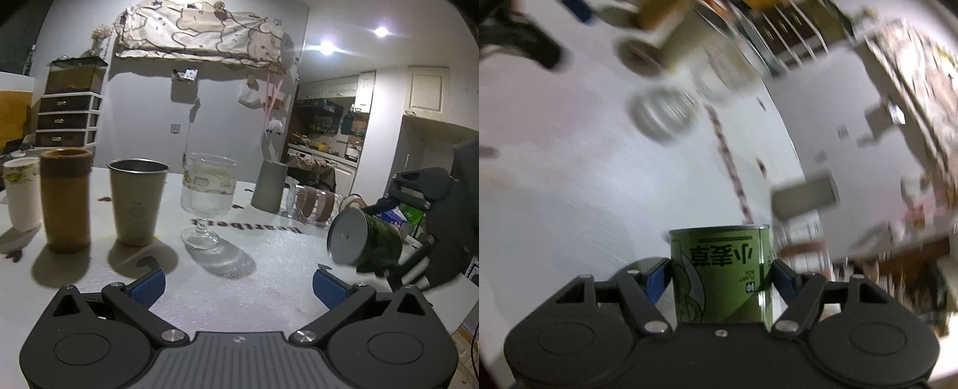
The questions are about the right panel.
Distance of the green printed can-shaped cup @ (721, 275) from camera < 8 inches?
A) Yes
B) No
A
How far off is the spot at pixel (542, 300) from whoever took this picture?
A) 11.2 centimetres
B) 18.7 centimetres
A
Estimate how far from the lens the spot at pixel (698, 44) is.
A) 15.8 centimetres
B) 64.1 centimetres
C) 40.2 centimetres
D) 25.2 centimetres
D
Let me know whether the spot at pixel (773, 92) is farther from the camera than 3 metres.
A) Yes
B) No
B
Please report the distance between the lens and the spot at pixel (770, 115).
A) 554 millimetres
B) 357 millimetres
A
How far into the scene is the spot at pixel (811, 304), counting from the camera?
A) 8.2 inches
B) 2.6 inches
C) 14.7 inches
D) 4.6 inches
B
